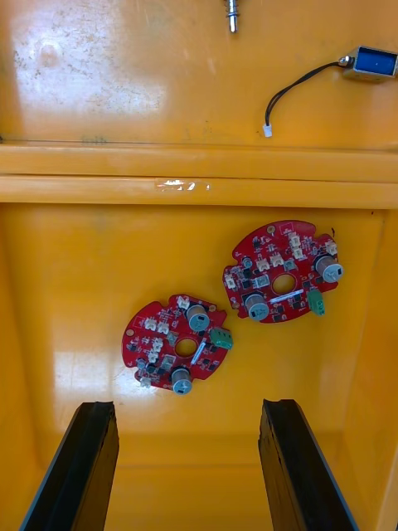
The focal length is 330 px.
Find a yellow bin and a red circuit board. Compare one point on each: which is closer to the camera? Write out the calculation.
Yellow bin: at (119, 159), depth ≈ 17.8 cm
Red circuit board: at (261, 257), depth ≈ 24.9 cm
Comparison: 17.8 < 24.9
Closer: yellow bin
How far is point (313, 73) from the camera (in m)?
0.22
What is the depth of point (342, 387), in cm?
30.3
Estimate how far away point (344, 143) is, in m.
0.24
